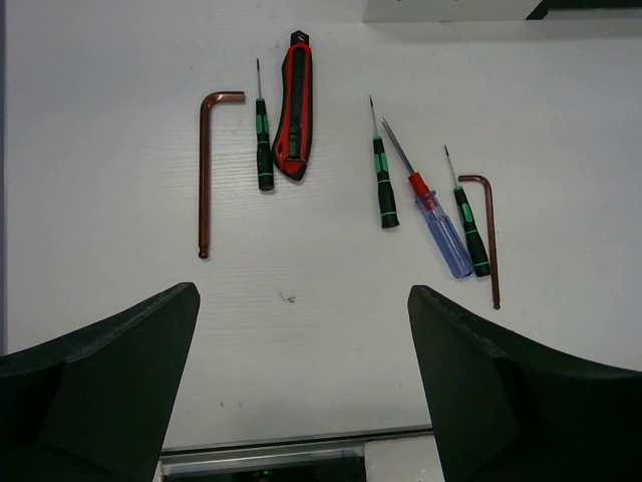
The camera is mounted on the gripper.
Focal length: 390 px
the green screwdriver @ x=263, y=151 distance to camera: 16 in
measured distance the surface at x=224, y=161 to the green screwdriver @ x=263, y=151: 2 in
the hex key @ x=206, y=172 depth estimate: 16 in
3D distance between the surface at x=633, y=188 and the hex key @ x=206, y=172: 18 in
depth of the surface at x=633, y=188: 17 in
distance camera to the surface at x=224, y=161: 16 in
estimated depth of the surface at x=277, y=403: 16 in
